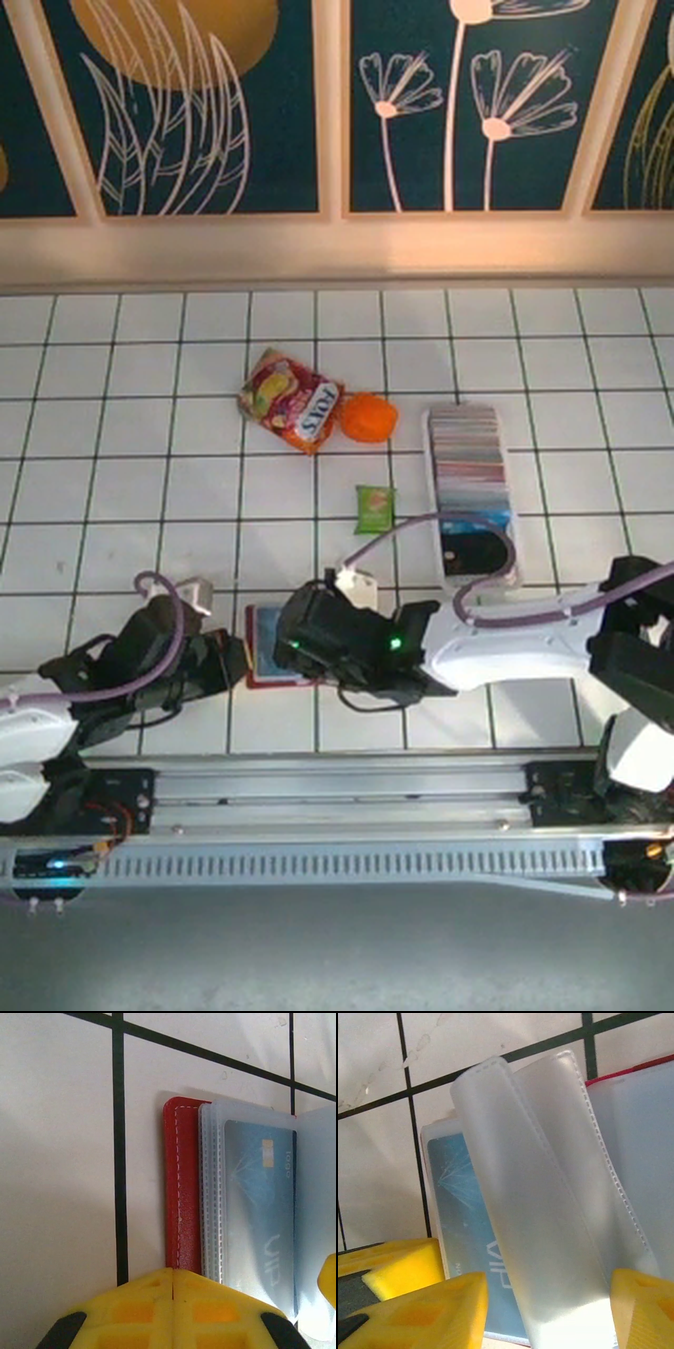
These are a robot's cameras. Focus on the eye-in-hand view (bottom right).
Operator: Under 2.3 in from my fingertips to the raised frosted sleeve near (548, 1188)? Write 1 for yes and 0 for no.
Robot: 1
